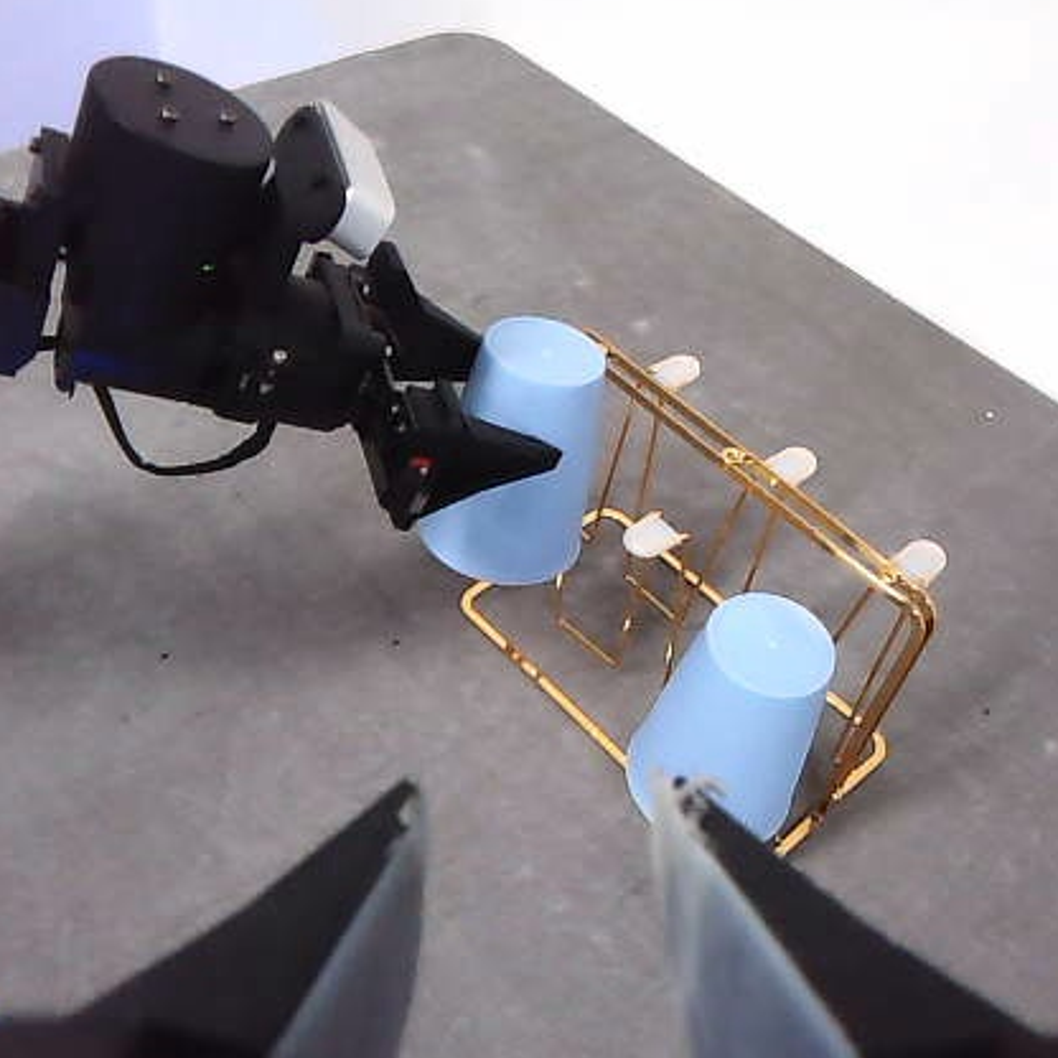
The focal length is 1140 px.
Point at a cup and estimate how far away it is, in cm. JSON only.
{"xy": [537, 372], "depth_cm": 47.0}
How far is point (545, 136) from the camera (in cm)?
98.7
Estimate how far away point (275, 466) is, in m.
0.71
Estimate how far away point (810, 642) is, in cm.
48.1
